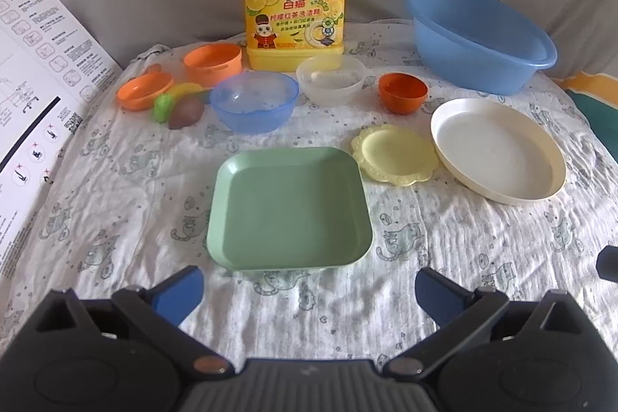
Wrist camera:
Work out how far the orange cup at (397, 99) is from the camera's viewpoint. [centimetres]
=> 38.6 cm
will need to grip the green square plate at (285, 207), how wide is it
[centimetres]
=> 14.4 cm
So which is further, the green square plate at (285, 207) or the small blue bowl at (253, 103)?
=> the small blue bowl
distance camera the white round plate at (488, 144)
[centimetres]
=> 37.6 cm
